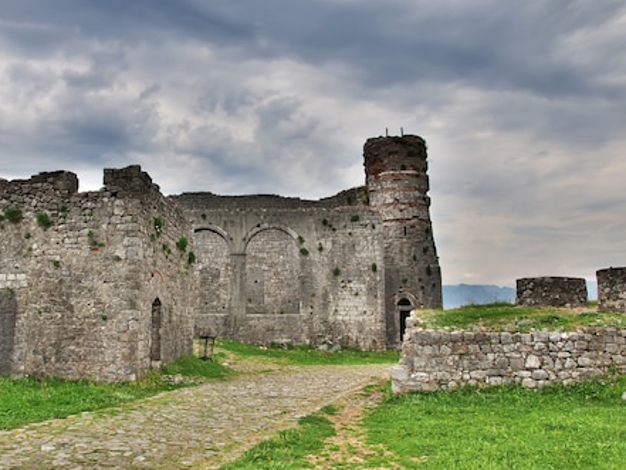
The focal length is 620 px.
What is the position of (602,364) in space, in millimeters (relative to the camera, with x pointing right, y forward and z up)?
(5487, 12315, -2459)

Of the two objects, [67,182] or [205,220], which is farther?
[205,220]

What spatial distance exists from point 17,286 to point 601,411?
1266cm

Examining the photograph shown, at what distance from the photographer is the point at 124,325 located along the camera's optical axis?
46.5ft

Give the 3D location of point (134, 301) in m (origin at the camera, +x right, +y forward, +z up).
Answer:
(-4.22, 14.32, -1.58)

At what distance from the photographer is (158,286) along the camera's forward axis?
53.1 feet

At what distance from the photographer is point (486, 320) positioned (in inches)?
520

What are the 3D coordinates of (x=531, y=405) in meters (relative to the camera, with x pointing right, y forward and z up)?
(3.82, 11.27, -2.99)

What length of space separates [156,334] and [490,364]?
27.8ft

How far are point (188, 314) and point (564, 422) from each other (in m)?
12.6

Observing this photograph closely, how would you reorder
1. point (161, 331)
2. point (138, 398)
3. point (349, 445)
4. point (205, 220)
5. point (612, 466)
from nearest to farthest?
point (612, 466) → point (349, 445) → point (138, 398) → point (161, 331) → point (205, 220)

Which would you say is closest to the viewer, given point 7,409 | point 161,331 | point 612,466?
point 612,466

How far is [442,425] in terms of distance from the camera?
969 centimetres

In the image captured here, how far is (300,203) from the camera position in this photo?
3598 centimetres

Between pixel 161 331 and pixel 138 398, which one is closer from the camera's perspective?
pixel 138 398

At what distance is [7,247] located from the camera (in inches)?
582

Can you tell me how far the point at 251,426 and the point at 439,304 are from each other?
2435cm

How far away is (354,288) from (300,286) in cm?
277

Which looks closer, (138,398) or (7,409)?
(7,409)

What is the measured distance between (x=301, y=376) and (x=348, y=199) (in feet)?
58.7

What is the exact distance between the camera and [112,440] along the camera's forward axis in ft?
29.4

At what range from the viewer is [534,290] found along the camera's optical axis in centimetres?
1517

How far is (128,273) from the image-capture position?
14.4 meters
